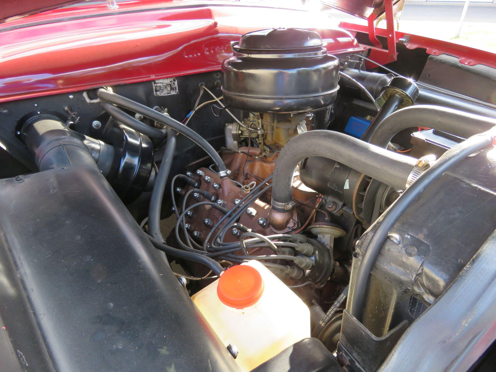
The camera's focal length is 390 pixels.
Does the width of the round air filter housing near x=280, y=72 exceed 40 cm? -> no
which of the brown engine block near x=235, y=192 and the round air filter housing near x=280, y=72 does the camera see from farther away -> the brown engine block
Length of the air cleaner lid near x=280, y=40 (longest side)? Give it in cm. -> approx. 18.6 cm
Along the viewing direction, how far away is the air cleaner lid near x=280, y=40? Give it in cm. -> approx. 79.9 cm
Estimate, in the real 3D scene, the distance from the brown engine block near x=235, y=192 to the round air filter housing near x=280, y=72. Give it in cm. -> approx. 35.3 cm
